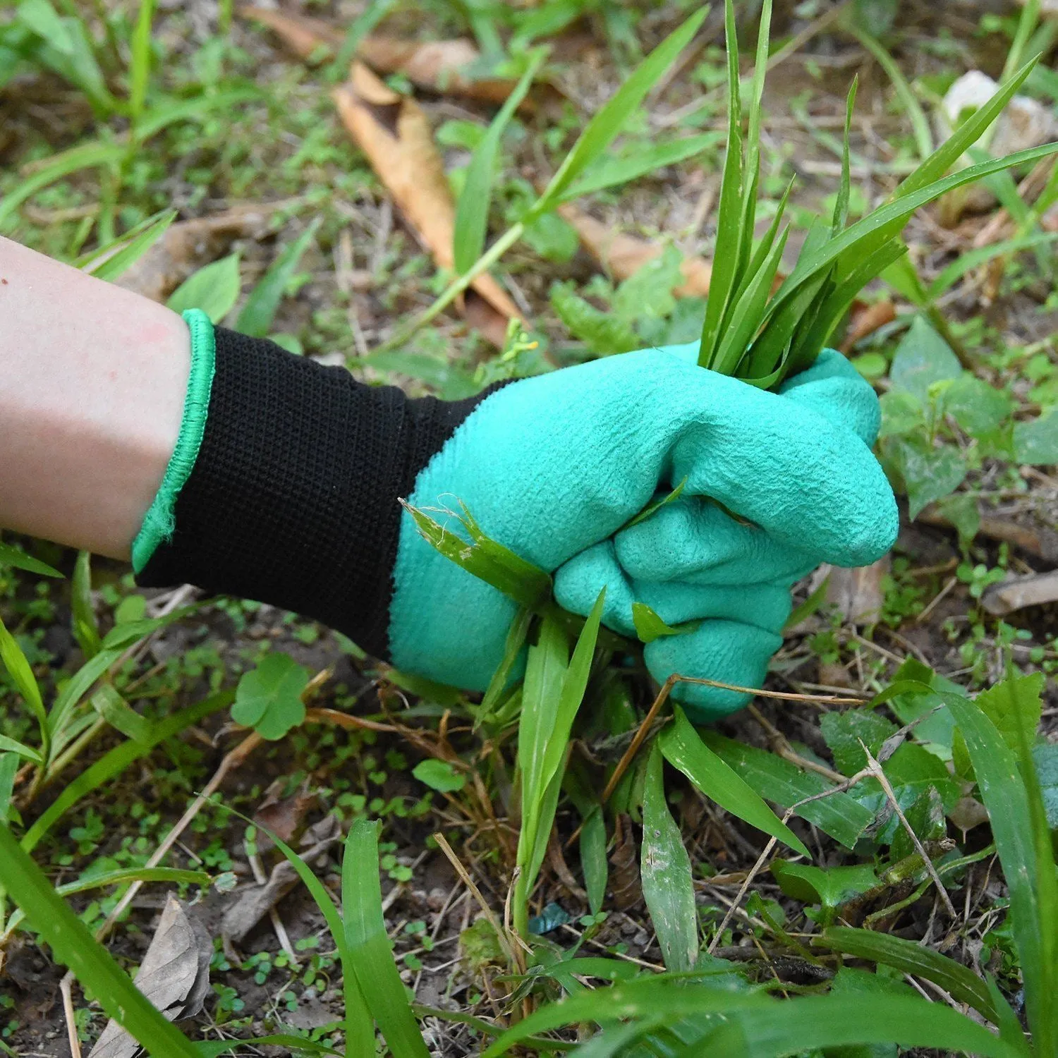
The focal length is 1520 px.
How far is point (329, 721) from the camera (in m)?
0.39
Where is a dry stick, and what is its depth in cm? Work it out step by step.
Location: (173, 833)
Edge pixels: (63, 985), (253, 734)
Size in pixels = sqrt((253 - 63)^2 + (985 - 734)^2) = 315 px
Real size ≈ 7.8 cm
Depth = focal length * real size / size in pixels = 1520 * 7.8 / 315 = 37.6 cm
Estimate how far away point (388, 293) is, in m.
0.51
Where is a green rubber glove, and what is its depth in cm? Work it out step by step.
Location: (673, 556)
Edge pixels: (398, 564), (876, 463)
Size in pixels = sqrt((876 - 398)^2 + (564 - 463)^2) = 489 px
Real size ≈ 11.3 cm
Depth = focal length * real size / size in pixels = 1520 * 11.3 / 489 = 35.1 cm
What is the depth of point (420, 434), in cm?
37.5
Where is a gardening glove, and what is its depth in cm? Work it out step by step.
Location: (513, 471)
Edge pixels: (154, 503), (884, 476)
Size in pixels = sqrt((884 - 154)^2 + (503 - 476)^2) = 730 px
Real size ≈ 17.2 cm
Depth = focal length * real size / size in pixels = 1520 * 17.2 / 730 = 35.8 cm
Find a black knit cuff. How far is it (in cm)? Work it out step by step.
Location: (300, 487)
Edge pixels: (258, 598), (344, 369)
Size in pixels = sqrt((344 - 258)^2 + (598 - 369)^2) = 245 px
Real size ≈ 5.9 cm
Depth = focal length * real size / size in pixels = 1520 * 5.9 / 245 = 36.6 cm
